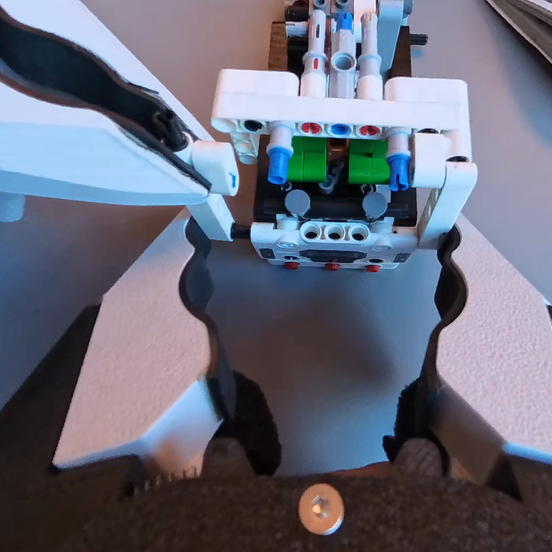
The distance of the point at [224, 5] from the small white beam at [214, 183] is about 14.8 cm.
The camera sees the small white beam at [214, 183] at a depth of 10.1 cm.
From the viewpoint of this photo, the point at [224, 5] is 19.2 cm away.
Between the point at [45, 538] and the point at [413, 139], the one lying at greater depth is the point at [413, 139].
